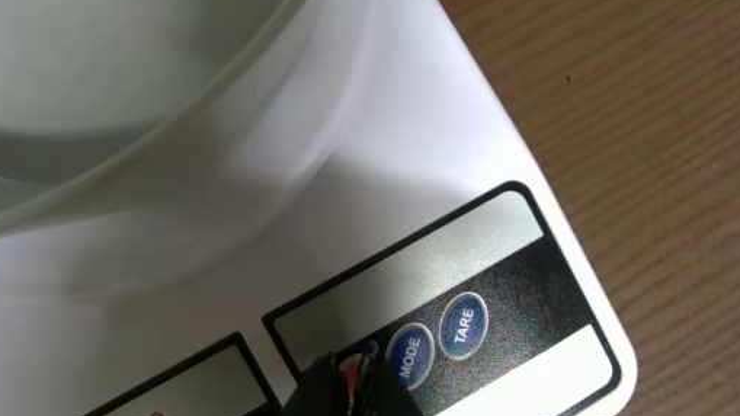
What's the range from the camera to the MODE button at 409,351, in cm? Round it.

Somewhere near 11 cm.

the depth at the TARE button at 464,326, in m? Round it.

0.11 m, roughly.

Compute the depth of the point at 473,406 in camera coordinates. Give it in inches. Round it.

It's 4 in away.

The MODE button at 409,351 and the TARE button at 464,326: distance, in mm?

Around 14 mm.

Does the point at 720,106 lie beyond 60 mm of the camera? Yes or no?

Yes

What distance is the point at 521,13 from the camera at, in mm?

Approximately 142 mm.

